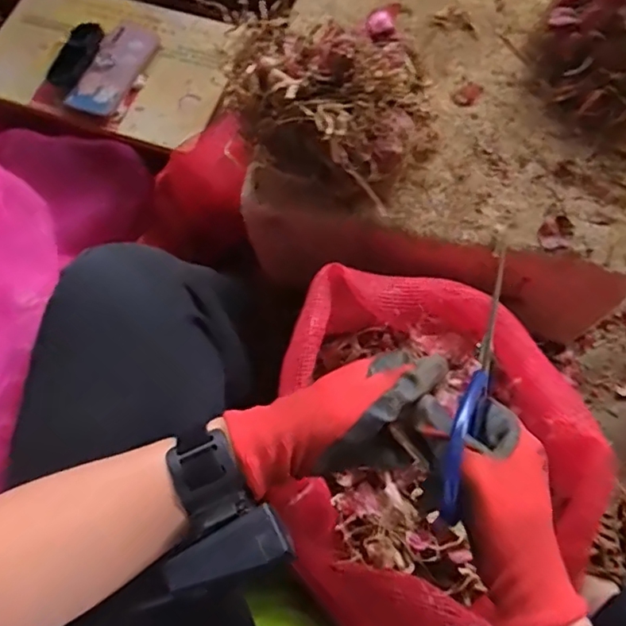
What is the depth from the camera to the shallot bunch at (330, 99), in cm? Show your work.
Opposite edges: (229, 105), (432, 105)
Physical size parallel to the image plane ≈ 21.2 cm
Size in the image = 432 − 229 = 203 px
Focal length ≈ 560 px
Depth = focal length × physical size ÷ size in the image = 560 × 21.2 ÷ 203 = 58.5 cm
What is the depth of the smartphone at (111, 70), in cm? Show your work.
Opposite edges: (142, 26), (85, 112)
Physical size parallel to the image plane ≈ 15.2 cm
Size in the image = √((142 − 85)² + (112 − 26)²) = 103 px
Depth = focal length × physical size ÷ size in the image = 560 × 15.2 ÷ 103 = 82.6 cm
